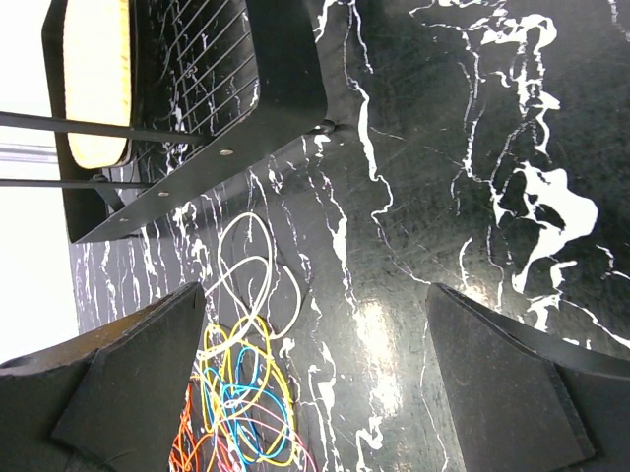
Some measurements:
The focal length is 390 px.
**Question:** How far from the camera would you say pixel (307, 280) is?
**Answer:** About 10.9 inches from the camera.

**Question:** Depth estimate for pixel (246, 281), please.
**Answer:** 13.0 inches or so.

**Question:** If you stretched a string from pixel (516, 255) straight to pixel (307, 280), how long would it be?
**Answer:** Around 5.6 inches, point to point.

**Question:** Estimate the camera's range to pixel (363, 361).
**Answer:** The camera is 9.6 inches from pixel (363, 361).

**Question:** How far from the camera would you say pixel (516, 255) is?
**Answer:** Pixel (516, 255) sits about 7.0 inches away.

